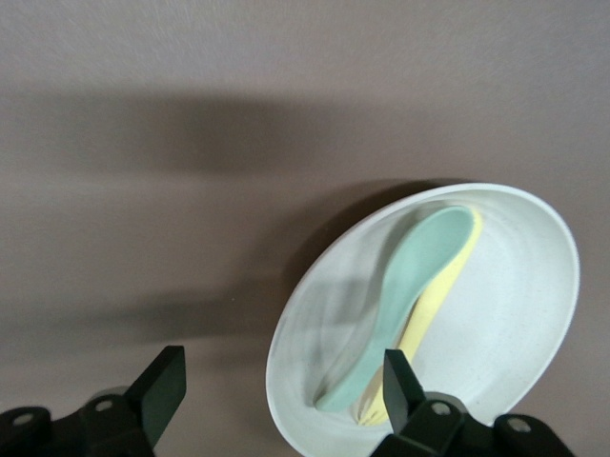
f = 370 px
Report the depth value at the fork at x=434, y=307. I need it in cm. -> 22.3
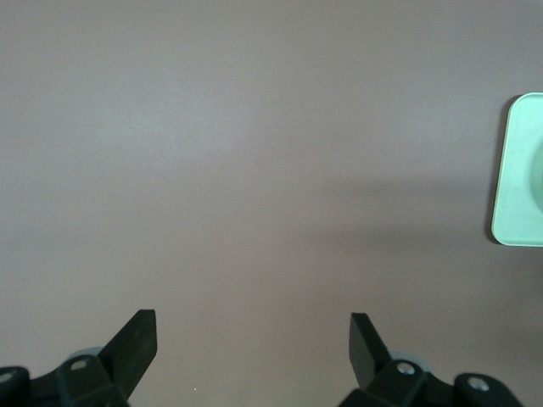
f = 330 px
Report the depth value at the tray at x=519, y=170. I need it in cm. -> 57.2
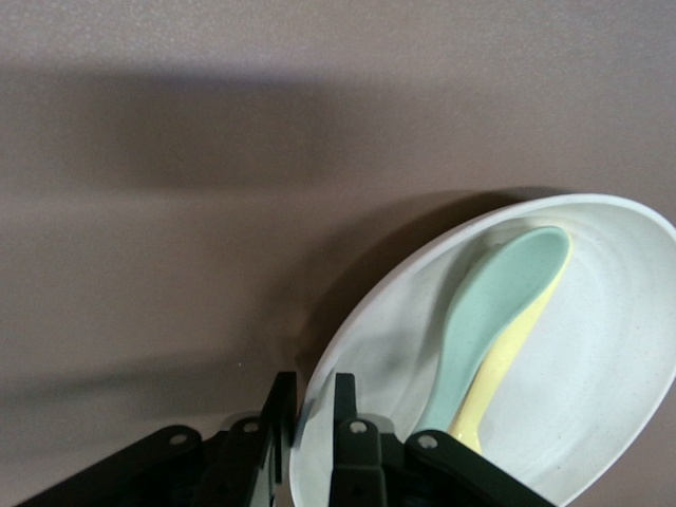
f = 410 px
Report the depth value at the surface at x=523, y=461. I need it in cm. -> 23.0
